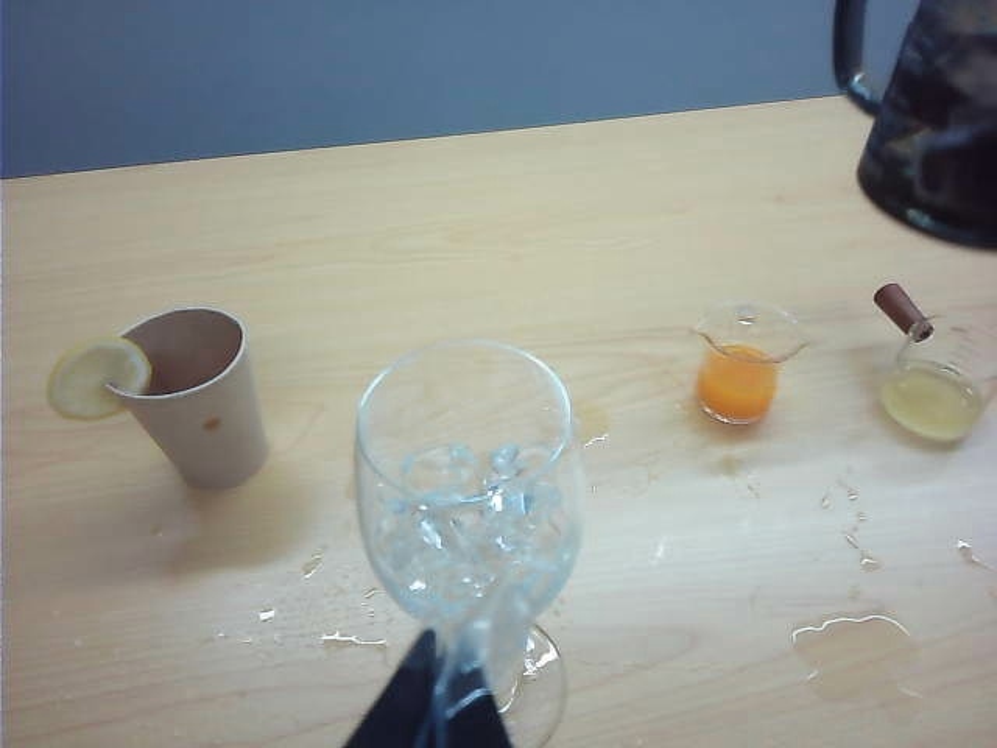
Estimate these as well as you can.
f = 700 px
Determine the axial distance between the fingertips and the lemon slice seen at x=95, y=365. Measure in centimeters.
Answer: 25.7
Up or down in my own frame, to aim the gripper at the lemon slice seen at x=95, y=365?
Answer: down
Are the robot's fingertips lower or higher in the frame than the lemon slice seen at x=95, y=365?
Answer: lower
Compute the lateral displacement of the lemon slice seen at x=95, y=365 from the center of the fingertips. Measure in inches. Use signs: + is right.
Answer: -8.2
